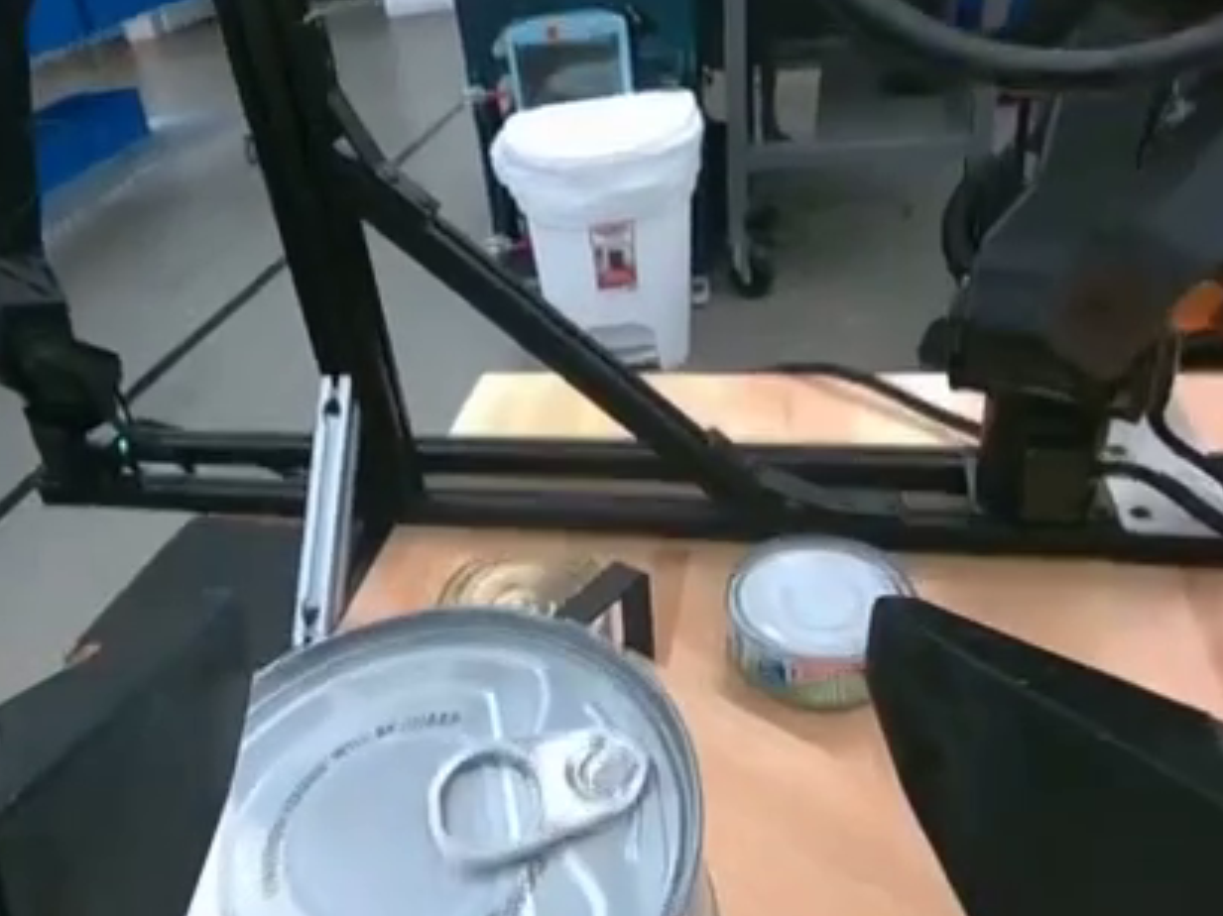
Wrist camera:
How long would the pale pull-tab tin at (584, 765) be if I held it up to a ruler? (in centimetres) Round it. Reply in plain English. The overall length of the pale pull-tab tin at (584, 765) works out to 3 centimetres.
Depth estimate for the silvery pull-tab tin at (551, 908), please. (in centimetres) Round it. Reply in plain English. The silvery pull-tab tin at (551, 908) lies at roughly 12 centimetres from the camera.
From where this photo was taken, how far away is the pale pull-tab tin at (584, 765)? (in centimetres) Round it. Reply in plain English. The camera's distance to the pale pull-tab tin at (584, 765) comes out to 14 centimetres.
